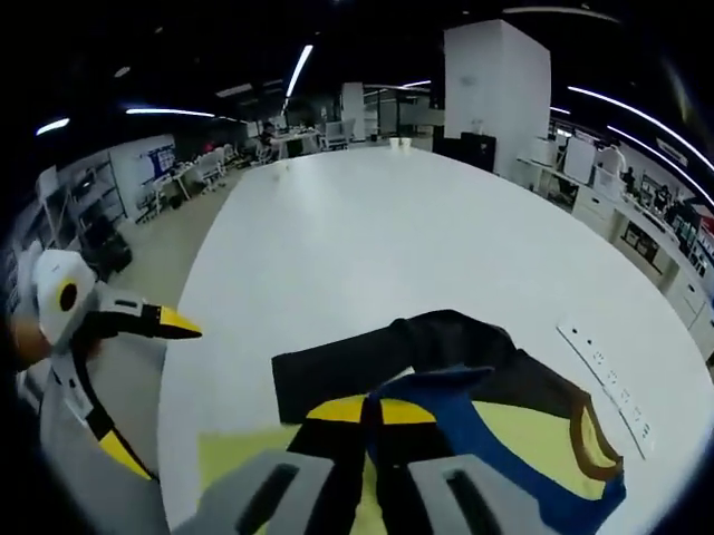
How much is the distance from the spot at pixel (x=531, y=308) to the spot at pixel (x=317, y=274)? In millimeters, please. Number only. 350
Say the depth of the spot at pixel (x=317, y=274). In millimeters, please. Number only. 380
From the camera's viewpoint, is the spot at pixel (x=177, y=210) closer in than the spot at pixel (x=531, y=308)? Write 1 for yes and 0 for no. 0
What is the depth value of the spot at pixel (x=260, y=357)? In millimeters, please. Number only. 262
What is the depth value of the spot at pixel (x=427, y=168)? In millimeters, please. Number only. 911
